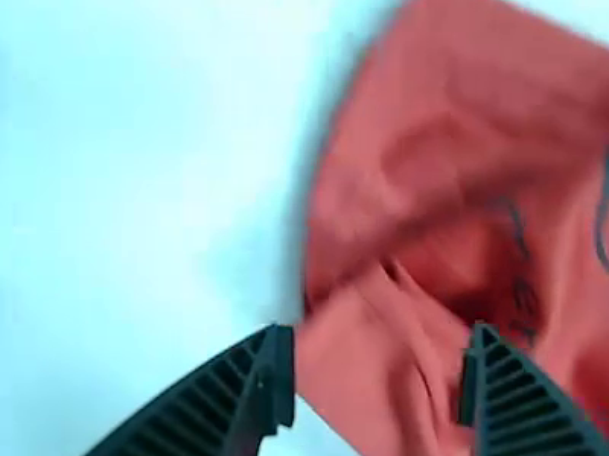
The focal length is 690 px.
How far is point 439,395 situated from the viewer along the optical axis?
0.743 ft

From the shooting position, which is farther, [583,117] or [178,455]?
[583,117]

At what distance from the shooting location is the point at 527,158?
8.77 inches

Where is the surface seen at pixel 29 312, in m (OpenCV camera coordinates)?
(-0.101, 0.031, 0.258)

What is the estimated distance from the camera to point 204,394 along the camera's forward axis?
0.110 m

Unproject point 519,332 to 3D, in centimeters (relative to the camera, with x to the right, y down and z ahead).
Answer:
(7.1, 3.4, 22.4)

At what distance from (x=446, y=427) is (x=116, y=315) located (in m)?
0.124

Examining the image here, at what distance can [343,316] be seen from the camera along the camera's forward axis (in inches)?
8.99

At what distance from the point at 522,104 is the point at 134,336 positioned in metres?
0.158

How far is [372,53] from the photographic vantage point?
22.4 cm

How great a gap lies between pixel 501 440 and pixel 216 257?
0.161m

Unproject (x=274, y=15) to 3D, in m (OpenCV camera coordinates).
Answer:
(-0.010, -0.070, 0.229)

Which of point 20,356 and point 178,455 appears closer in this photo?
point 178,455

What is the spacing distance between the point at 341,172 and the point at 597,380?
11.1 cm

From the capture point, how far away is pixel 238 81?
0.767ft

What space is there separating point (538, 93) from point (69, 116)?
0.520ft

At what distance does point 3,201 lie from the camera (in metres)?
0.253

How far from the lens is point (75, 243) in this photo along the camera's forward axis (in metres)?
0.251

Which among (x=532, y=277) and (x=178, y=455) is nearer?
(x=178, y=455)

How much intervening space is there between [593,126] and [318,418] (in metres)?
0.137

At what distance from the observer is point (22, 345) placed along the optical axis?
10.25 inches
